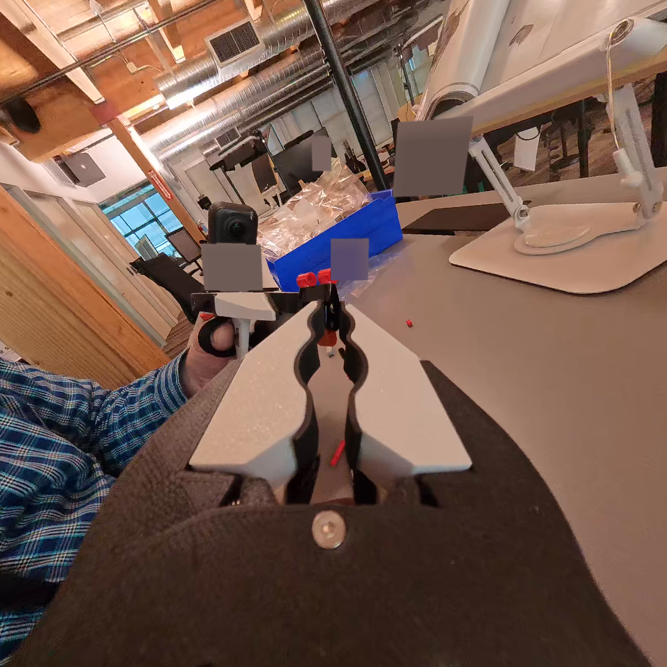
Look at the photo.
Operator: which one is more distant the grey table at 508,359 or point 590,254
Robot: point 590,254
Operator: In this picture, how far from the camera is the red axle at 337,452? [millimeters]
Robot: 245 mm
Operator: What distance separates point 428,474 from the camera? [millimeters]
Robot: 63 mm
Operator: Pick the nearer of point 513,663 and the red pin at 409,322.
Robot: point 513,663
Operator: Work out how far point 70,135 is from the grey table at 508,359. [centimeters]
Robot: 606 cm
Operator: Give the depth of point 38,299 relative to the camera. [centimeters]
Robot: 63 cm
